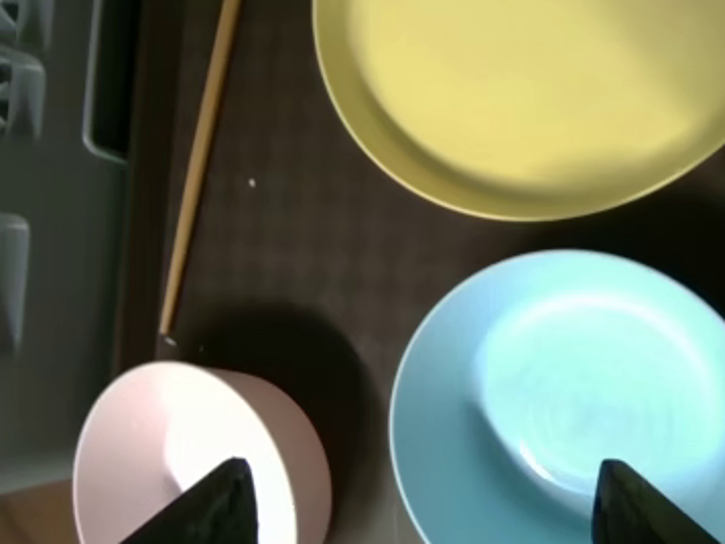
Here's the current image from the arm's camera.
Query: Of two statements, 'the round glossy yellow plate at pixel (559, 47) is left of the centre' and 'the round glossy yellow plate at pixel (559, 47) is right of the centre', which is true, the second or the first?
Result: the second
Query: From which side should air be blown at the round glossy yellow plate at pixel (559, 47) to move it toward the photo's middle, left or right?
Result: right
